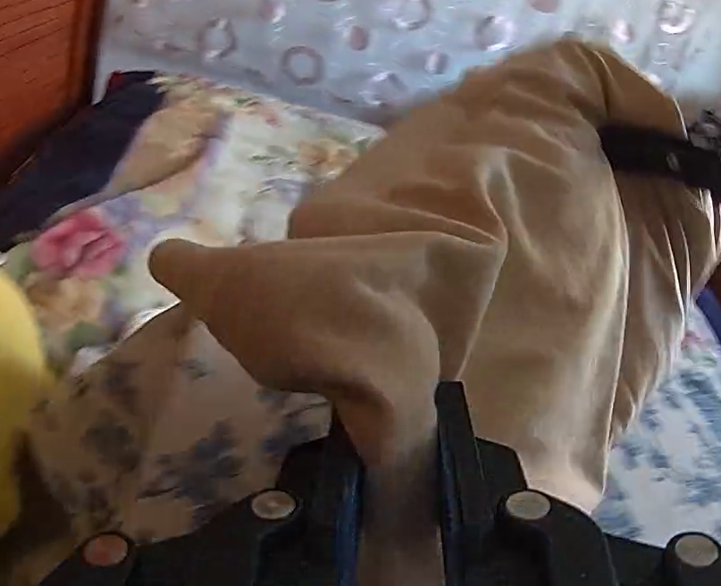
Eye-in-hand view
- Determine whether pixel column 23, row 54 or pixel column 681, row 476 is closer to the camera. Answer in a sentence.
- I'd say pixel column 681, row 476.
- Determine whether pixel column 681, row 553 or pixel column 339, row 277 is closer to the camera. Answer in a sentence.
- I'd say pixel column 681, row 553.
- Determine whether pixel column 315, row 544 or pixel column 702, row 32 is closer to the camera. Answer in a sentence.
- I'd say pixel column 315, row 544.
